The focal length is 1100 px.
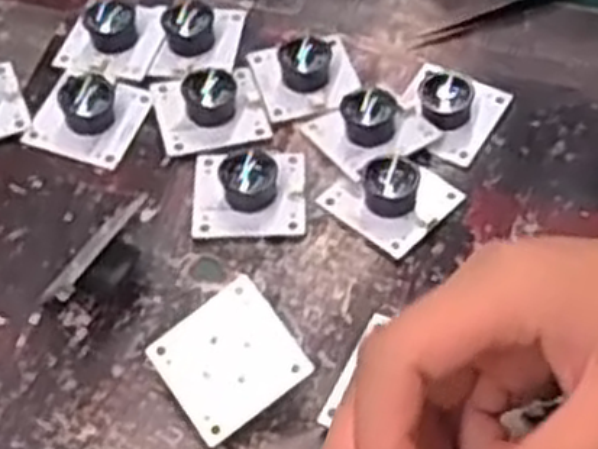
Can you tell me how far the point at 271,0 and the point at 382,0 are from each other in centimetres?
5.1

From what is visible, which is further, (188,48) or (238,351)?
(188,48)

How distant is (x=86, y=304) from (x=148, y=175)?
0.064 metres

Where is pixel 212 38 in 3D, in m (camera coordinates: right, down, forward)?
(-0.037, -0.080, 0.481)

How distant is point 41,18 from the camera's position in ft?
1.647

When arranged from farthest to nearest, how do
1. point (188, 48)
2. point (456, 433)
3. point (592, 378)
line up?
1. point (188, 48)
2. point (456, 433)
3. point (592, 378)

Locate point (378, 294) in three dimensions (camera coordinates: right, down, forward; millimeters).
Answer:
(30, 26, 411)

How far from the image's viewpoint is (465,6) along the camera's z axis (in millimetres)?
501

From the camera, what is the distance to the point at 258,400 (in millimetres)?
374

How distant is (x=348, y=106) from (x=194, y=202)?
7.2 centimetres

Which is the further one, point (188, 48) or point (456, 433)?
point (188, 48)

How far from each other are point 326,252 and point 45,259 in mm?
107

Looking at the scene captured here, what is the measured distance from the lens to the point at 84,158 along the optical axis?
45.4 centimetres

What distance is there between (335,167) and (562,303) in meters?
0.165

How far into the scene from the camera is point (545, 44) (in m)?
0.487

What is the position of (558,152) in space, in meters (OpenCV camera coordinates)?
(0.107, -0.030, 0.453)

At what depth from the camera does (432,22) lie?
19.52 inches

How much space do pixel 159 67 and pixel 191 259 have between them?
0.097 meters

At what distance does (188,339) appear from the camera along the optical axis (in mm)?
383

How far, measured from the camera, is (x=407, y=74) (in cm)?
47.6

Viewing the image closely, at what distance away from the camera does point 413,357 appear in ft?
0.955

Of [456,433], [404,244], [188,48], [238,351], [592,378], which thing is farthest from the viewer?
[188,48]

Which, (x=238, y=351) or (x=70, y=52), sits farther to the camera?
(x=70, y=52)
